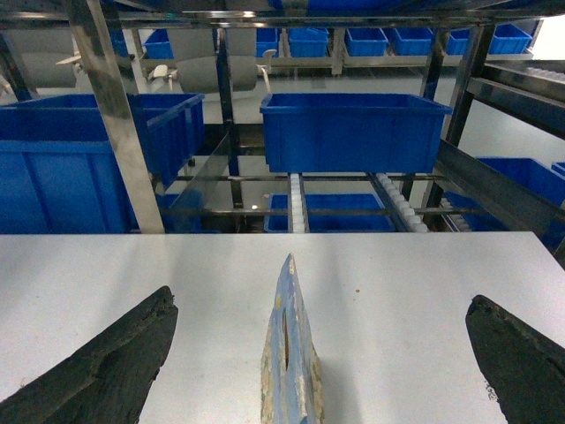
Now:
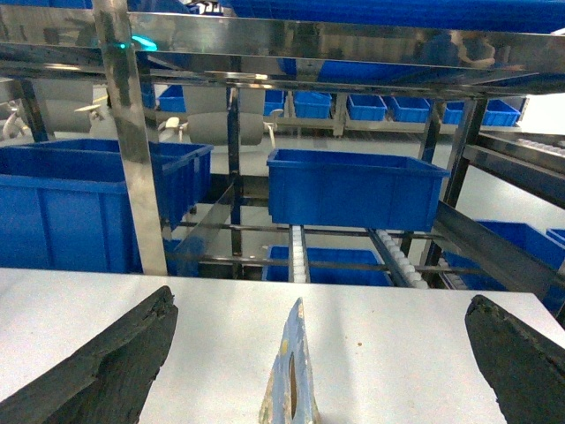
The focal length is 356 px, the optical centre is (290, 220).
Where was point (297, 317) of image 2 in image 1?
[288, 273]
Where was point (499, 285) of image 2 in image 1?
[500, 225]
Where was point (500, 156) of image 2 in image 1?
[506, 88]
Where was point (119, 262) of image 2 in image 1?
[117, 222]
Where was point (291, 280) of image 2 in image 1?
[290, 230]
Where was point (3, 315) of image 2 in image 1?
[8, 281]
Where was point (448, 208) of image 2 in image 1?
[450, 147]
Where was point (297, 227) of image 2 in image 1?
[296, 175]
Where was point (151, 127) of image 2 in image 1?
[128, 78]
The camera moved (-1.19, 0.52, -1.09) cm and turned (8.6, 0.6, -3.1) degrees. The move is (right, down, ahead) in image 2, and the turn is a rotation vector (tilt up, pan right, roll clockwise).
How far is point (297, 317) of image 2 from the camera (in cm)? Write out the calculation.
Match in image 1: (288, 273)
Lens distortion: small
With the camera's turn undone = (288, 273) rotated by (-8.6, -0.6, 3.1) degrees = (280, 329)
Parallax in x = 280 − 297 = -17 px
Pixels from centre = 280 − 290 = -10 px
Depth = (focal length × move right − pixels from centre × move ahead) ÷ parallax = (356 × (-1.19) − (-10) × (-1.09)) ÷ (-17) = (-423.64 − 10.9) ÷ (-17) = -434.54 ÷ (-17) = 25.6 cm
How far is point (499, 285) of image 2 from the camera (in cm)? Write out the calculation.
Match in image 1: (500, 225)
Lens distortion: small
With the camera's turn undone = (500, 225) rotated by (-8.6, -0.6, 3.1) degrees = (496, 290)
Parallax in y = 290 − 285 = 5 px, too small to triangulate
Depth ≈ 83.8 cm
